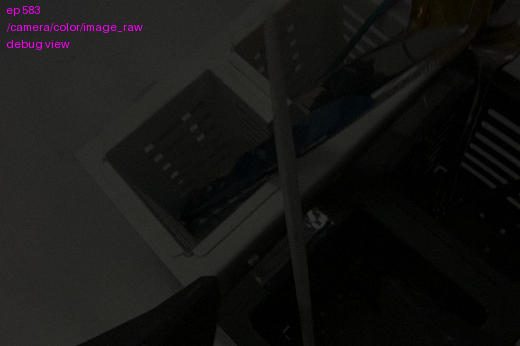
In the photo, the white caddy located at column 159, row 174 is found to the left of the gripper.
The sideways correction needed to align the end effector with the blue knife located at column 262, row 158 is 0.02 m to the left.
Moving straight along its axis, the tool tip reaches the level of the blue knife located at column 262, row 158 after 0.08 m.
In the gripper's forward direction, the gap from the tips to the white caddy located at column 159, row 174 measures 0.11 m.
